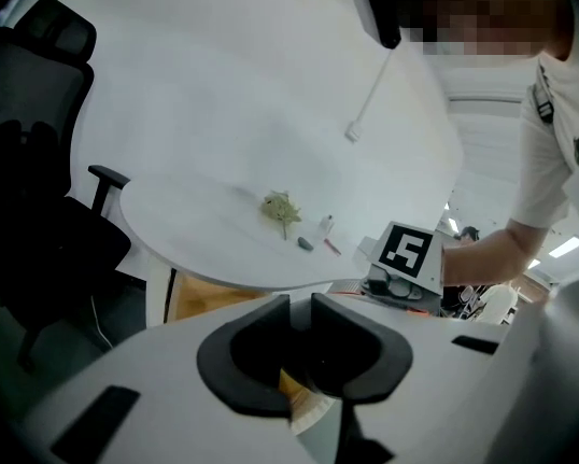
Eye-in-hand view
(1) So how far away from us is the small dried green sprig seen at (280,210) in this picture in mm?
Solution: The small dried green sprig seen at (280,210) sits 611 mm from the camera.
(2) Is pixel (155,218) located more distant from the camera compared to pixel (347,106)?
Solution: No.
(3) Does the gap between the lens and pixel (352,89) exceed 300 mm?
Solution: Yes.
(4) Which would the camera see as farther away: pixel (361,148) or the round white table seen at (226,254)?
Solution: In this photo, of pixel (361,148) and the round white table seen at (226,254), the more distant one is pixel (361,148).
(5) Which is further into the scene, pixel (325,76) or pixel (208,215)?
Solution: In this photo, of pixel (325,76) and pixel (208,215), the more distant one is pixel (325,76).
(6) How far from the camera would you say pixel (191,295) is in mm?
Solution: The camera is separated from pixel (191,295) by 367 mm.
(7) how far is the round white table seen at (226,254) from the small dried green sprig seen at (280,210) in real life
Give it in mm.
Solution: The segment joining the small dried green sprig seen at (280,210) and the round white table seen at (226,254) has a length of 369 mm.
